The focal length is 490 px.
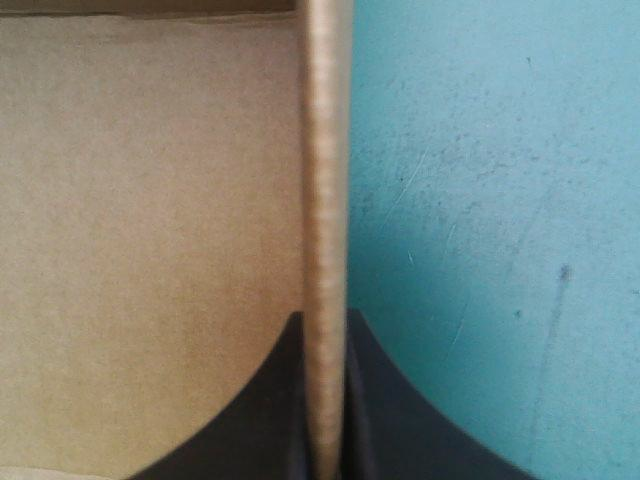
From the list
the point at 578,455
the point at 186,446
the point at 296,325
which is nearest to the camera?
the point at 186,446

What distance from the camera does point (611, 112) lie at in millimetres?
320

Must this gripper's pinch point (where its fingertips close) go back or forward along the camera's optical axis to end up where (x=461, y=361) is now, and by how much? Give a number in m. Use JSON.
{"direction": "forward", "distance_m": 0.200}

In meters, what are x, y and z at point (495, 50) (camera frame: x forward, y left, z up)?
(0.347, -0.123, 0.116)

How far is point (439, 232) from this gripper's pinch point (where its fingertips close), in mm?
232

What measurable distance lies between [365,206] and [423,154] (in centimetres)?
5.5

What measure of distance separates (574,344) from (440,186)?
12.8 centimetres

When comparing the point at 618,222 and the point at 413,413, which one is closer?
the point at 413,413

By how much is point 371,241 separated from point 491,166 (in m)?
0.096

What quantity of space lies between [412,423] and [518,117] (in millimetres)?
305

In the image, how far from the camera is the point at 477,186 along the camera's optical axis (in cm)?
33.6

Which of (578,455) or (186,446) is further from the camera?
(578,455)

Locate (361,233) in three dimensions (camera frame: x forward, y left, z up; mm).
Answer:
(354, -31, -12)

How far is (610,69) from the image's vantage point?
32.4 cm

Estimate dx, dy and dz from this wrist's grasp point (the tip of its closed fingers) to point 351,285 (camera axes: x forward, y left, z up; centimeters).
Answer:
(22.9, -2.2, -1.7)

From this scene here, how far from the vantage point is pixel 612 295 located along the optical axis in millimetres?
304

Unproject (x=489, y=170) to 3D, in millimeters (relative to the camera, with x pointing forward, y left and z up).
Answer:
(336, -116, 31)

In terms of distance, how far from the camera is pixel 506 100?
0.340 meters

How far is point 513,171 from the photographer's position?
1.087 ft

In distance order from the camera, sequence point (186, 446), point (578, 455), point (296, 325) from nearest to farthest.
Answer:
point (186, 446)
point (296, 325)
point (578, 455)

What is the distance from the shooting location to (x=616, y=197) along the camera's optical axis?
12.25 inches

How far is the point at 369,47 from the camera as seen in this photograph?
0.373 meters

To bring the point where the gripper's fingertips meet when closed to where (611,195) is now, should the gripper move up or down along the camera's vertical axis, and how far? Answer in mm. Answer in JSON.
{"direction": "up", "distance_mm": 45}

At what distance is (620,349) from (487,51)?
8.30 inches

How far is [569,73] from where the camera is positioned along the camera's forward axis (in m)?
0.331

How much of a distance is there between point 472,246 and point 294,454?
0.287 metres
